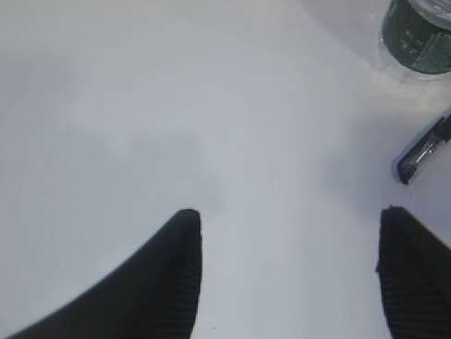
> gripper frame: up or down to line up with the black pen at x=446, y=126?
Shift down.
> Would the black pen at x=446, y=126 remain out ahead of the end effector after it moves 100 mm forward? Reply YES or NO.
YES.
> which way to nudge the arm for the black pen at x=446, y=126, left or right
Right, that's it.
